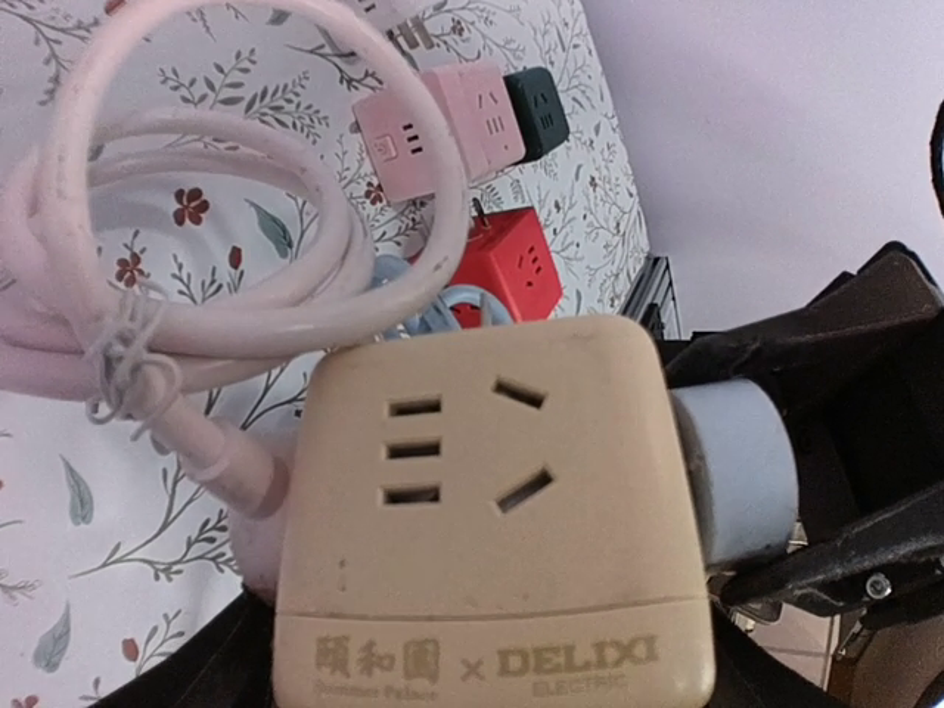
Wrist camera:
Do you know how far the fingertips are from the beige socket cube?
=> 4.8 cm.
